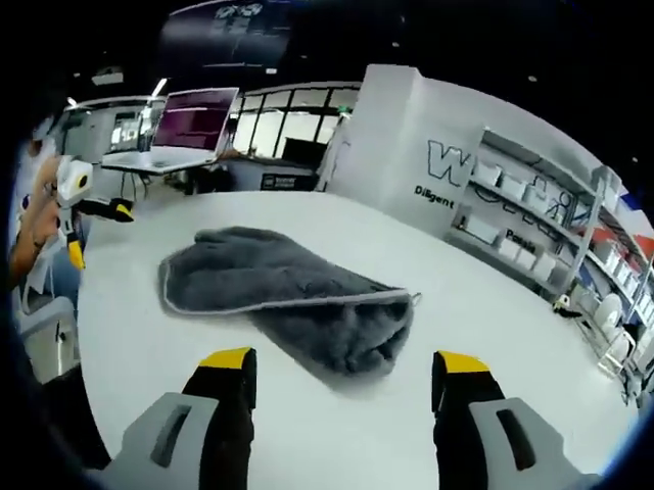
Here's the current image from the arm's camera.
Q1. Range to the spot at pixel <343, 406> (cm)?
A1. 17.1 centimetres.

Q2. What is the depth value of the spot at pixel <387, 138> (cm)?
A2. 236.4 centimetres.

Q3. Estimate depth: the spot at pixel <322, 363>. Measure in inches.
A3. 8.4 inches.

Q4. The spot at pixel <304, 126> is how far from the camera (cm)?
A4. 373.2 centimetres.

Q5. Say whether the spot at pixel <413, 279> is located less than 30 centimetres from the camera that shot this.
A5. No.

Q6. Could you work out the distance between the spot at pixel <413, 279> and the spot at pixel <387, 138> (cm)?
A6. 246.0 centimetres.

